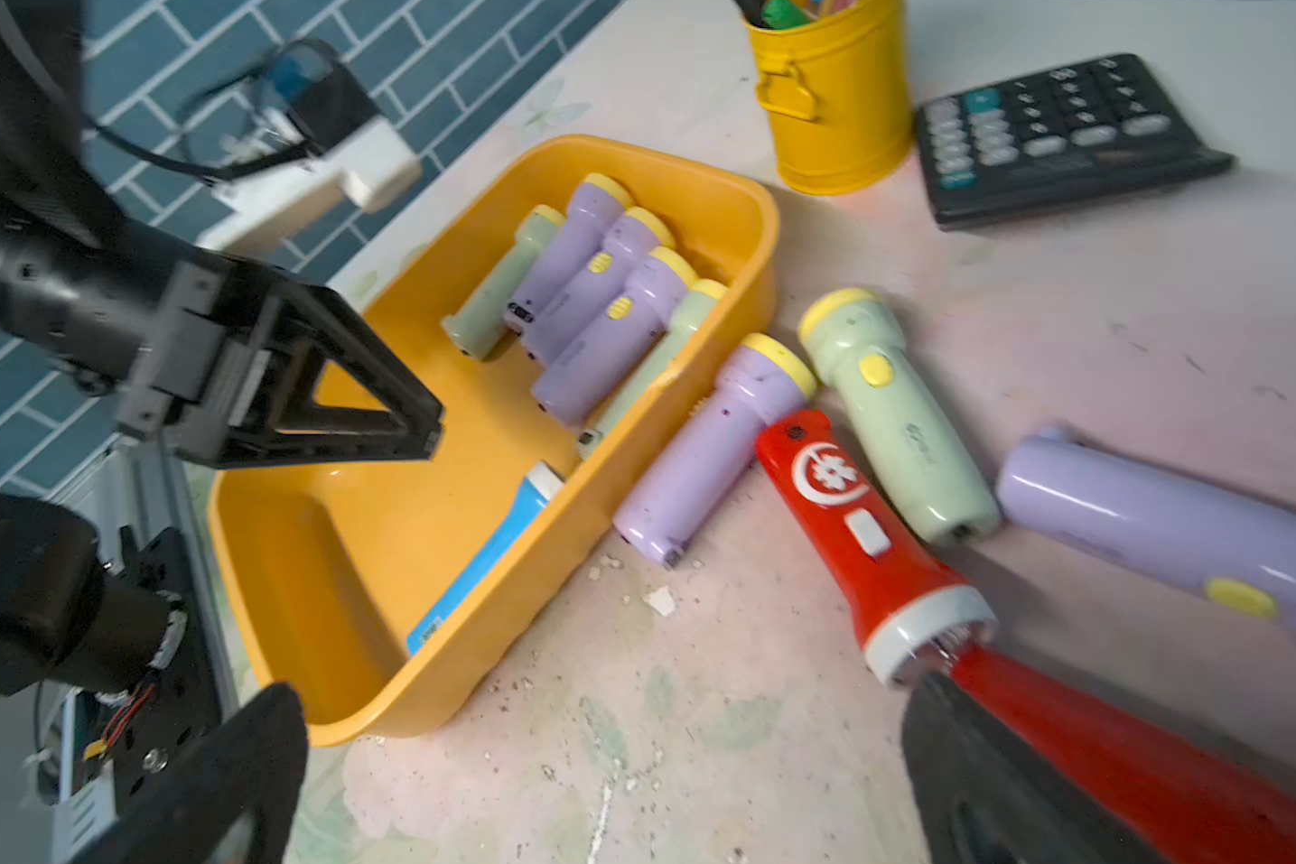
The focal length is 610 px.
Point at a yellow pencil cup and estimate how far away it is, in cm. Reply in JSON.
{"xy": [834, 96], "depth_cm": 36.3}
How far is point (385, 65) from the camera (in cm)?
66.8
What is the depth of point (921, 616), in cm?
22.0
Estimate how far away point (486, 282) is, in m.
0.458
